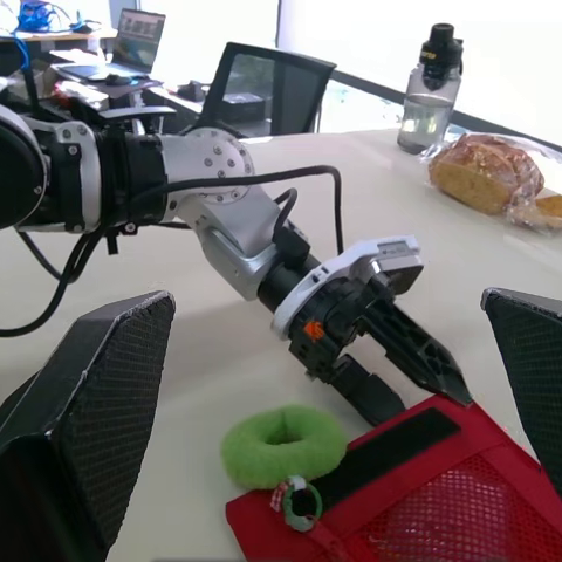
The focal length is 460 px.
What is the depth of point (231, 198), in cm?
31.8
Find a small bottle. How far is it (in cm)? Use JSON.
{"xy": [436, 76], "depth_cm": 72.6}
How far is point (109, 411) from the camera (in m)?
0.069
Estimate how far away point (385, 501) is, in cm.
25.3
